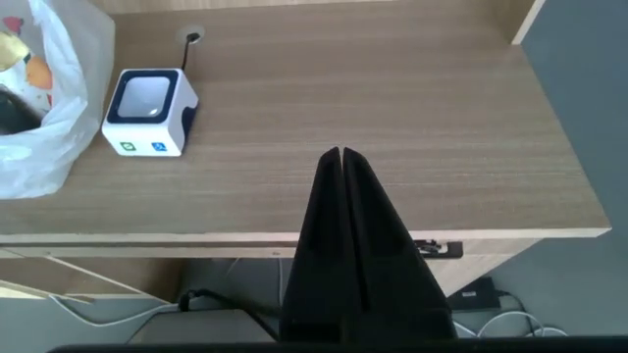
Q: How far from the camera would you say the scanner located at (147, 113) is?
A: approx. 430 millimeters
Q: How far from the camera would you say the point at (62, 226) is?
A: approx. 395 millimeters
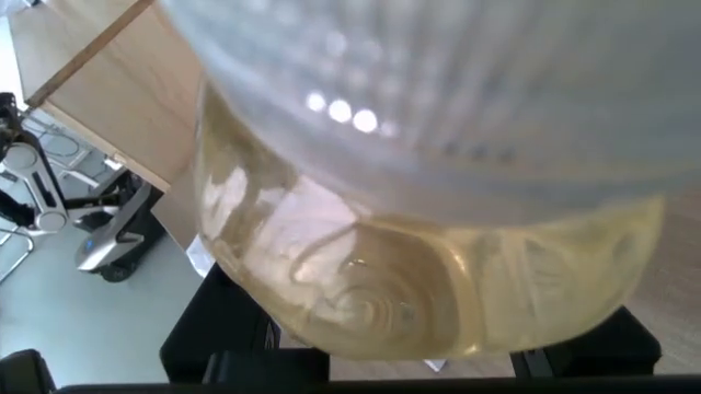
Q: How far from the camera would you say the point at (131, 218) is?
A: approx. 1726 millimeters
Q: How far from the camera would you say the point at (32, 173) is?
A: approx. 1511 millimeters
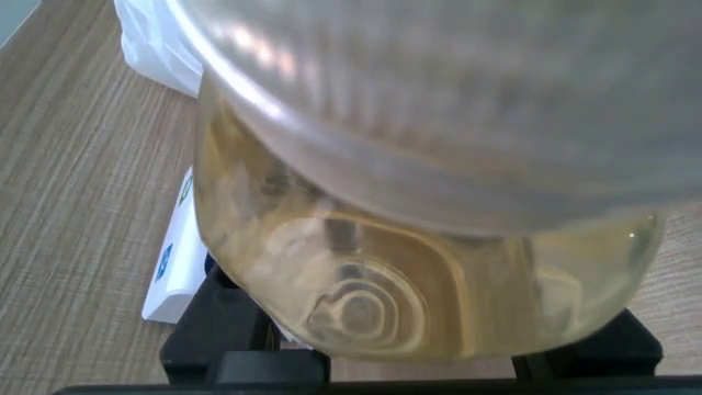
Q: How far from the camera would you say the point at (83, 173) is?
A: approx. 188 millimeters
Q: How far from the camera would you say the point at (81, 316) is?
A: approx. 159 millimeters
